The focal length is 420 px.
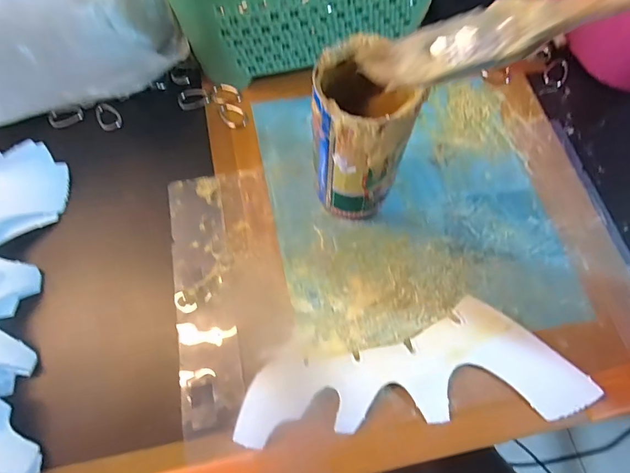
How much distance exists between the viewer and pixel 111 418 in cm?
28.6

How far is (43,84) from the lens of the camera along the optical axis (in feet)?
1.061

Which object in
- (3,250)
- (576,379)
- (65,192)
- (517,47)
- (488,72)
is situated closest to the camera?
(517,47)

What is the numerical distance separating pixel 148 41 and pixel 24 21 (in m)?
0.093

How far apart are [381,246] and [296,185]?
0.089 metres

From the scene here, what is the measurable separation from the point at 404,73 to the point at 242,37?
201mm

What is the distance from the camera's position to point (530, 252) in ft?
1.083

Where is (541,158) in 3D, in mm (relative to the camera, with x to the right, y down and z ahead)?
(197, -68, 365)

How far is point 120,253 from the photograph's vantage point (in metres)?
0.332

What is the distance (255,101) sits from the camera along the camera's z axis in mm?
390

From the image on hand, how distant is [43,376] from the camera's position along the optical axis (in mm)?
300

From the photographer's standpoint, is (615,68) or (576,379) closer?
(576,379)

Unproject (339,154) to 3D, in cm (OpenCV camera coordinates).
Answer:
(1.6, -5.1, 26.5)

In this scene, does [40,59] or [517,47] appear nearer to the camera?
[517,47]

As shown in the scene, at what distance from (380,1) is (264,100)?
129mm

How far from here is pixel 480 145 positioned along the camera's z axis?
0.371 m

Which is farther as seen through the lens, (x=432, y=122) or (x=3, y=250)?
(x=432, y=122)

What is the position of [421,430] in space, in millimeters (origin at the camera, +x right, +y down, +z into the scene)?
(72, 131, 282)

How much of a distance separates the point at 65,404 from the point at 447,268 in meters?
0.293

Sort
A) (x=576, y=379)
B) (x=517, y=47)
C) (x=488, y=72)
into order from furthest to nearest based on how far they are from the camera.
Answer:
1. (x=488, y=72)
2. (x=576, y=379)
3. (x=517, y=47)

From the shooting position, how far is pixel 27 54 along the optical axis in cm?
29.8

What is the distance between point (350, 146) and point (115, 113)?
0.251m

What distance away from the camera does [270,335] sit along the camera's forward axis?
304mm
